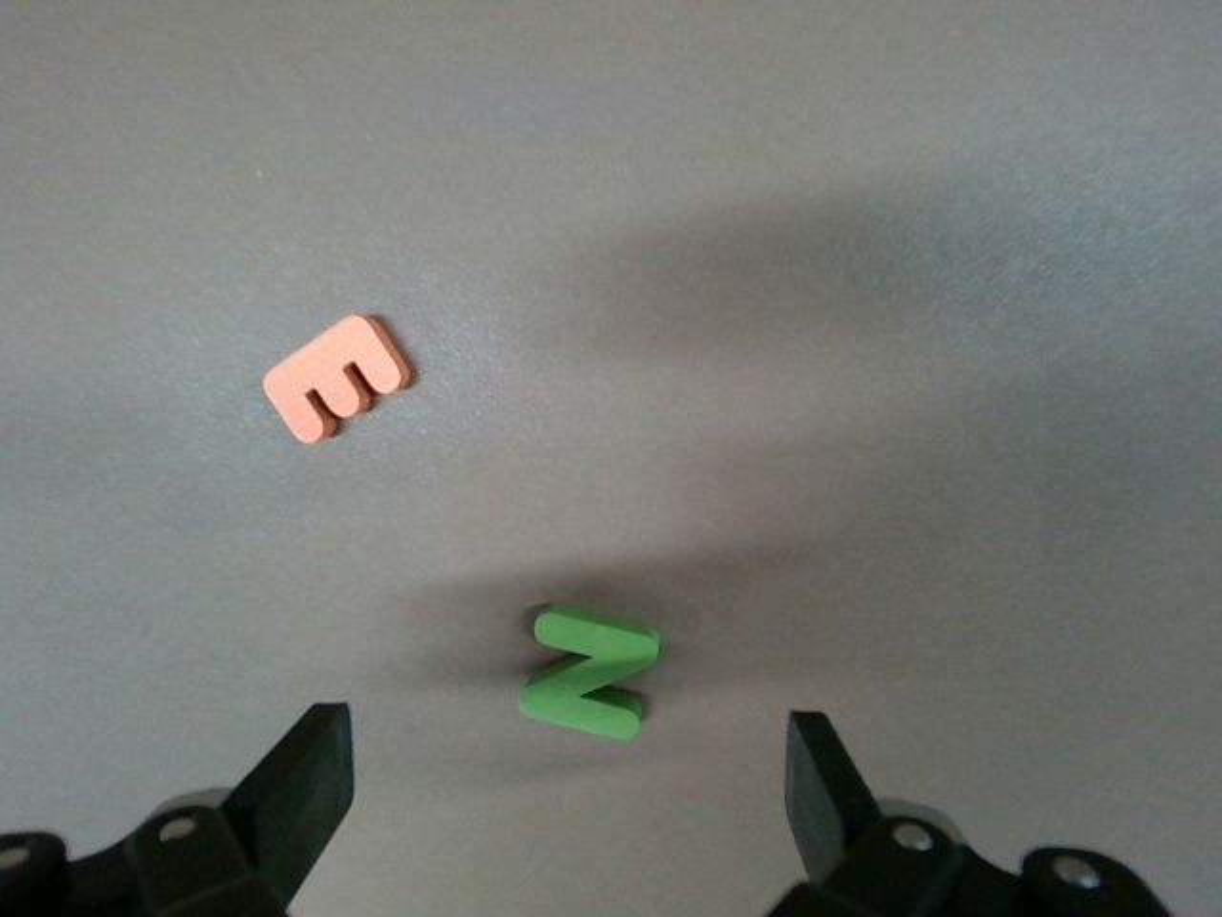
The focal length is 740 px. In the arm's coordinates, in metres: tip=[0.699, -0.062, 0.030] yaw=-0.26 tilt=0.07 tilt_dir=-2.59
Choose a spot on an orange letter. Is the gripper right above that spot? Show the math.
Orange letter: pixel (316, 386)
Where the gripper would land: (581, 696)
Error right in the image ≈ -0.063 m
Error up in the image ≈ 0.081 m
Image right, in the arm's axes = (cos(yaw), sin(yaw)) = (cos(-0.26), sin(-0.26)) = (0.966, -0.257)
Image up, in the arm's axes = (-sin(yaw), cos(yaw)) = (0.257, 0.966)
Move = error right × image right + error up × image up = -0.063 × (0.966, -0.257) + 0.081 × (0.257, 0.966) = (-0.040, 0.094) m
New position = tip + move = (0.699, -0.062) + (-0.040, 0.094) = (0.659, 0.032) m
Length of the move = √((-0.040)² + 0.094²) = 0.102 m
Lined up (within 0.02 m)? 0.102 ≥ 0.02, so no
